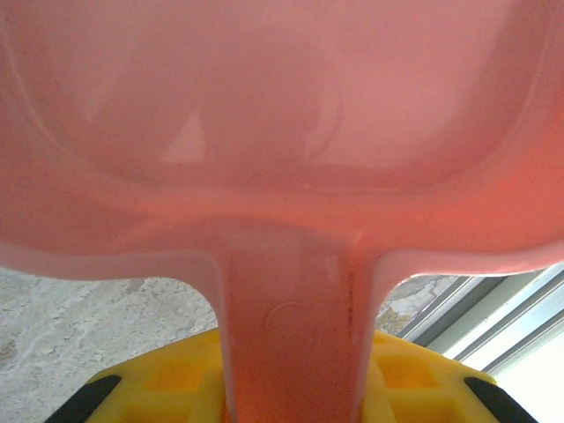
Of the surface at <521, 252> and the surface at <148, 98>, the one nearer the lens is the surface at <521, 252>.
The straight-line distance between the surface at <18, 403> and the surface at <370, 115> is 0.21 m.
Relative to the camera, the surface at <233, 156> sits at a depth of 0.08 m.
The distance from the camera to the surface at <370, 115> is 0.08 m.
The Euclidean distance from the surface at <470, 23> to the surface at <233, 156> measures 0.06 m.
